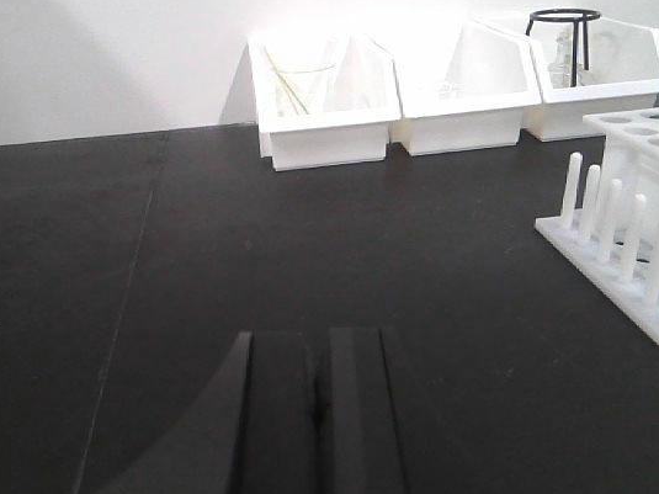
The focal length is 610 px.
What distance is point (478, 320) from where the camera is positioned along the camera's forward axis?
0.43m

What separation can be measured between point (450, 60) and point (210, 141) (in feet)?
1.19

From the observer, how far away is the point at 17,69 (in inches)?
31.36

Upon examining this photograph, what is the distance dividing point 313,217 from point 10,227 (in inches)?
11.90

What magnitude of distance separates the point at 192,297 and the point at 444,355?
7.77 inches

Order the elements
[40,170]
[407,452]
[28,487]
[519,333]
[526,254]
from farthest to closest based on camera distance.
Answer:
[40,170] → [526,254] → [519,333] → [28,487] → [407,452]

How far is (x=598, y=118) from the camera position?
1.630 feet

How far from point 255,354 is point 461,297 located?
36.8 cm

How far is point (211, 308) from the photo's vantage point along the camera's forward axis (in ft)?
1.50

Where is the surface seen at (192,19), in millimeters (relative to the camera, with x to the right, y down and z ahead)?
(-183, -306, 800)

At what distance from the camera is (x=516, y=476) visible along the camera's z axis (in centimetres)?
31.7

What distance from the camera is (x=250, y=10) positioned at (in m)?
0.81

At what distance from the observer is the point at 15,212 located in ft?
2.06

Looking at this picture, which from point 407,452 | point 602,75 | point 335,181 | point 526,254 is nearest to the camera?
point 407,452

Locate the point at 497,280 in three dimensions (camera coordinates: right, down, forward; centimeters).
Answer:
(12.9, 2.5, 47.4)

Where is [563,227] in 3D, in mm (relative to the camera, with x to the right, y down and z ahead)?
(200, -17, 528)

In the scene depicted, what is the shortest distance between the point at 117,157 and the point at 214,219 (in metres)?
0.25

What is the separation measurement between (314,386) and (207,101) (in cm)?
81.1

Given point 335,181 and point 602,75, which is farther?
point 602,75

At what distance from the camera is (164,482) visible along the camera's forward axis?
0.07 m

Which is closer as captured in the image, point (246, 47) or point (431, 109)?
point (431, 109)

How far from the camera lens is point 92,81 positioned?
0.82 metres
